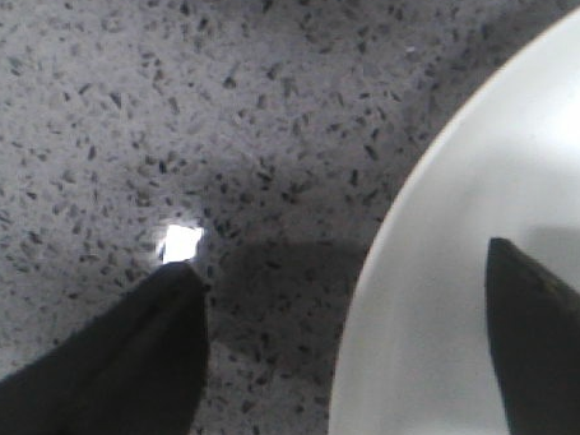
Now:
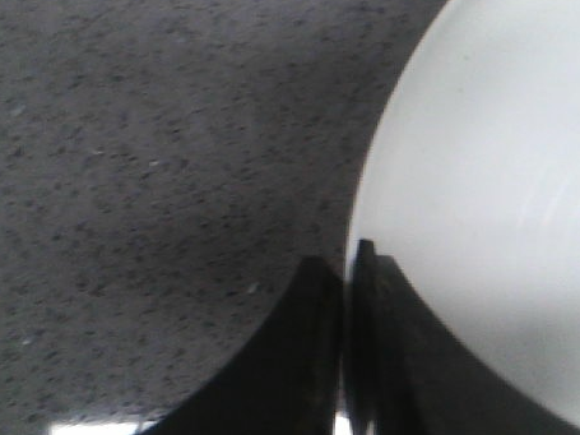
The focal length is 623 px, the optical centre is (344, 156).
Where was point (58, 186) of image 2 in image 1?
out of view
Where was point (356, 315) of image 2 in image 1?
on the gripper
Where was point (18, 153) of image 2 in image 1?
out of view
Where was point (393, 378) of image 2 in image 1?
on the gripper
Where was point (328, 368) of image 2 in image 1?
on the gripper
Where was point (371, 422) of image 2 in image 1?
on the gripper
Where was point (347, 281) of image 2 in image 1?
on the gripper
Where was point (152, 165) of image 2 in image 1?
out of view
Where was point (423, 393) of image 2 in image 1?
on the gripper
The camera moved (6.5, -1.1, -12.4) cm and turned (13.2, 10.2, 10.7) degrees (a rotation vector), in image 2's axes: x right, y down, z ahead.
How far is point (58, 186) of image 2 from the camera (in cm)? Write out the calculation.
Match in image 1: out of view, so can't triangulate
Estimated depth ≈ 24.8 cm
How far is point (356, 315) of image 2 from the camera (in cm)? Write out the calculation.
Match in image 1: it moves with the camera, so can't triangulate
Estimated depth ≈ 10.6 cm
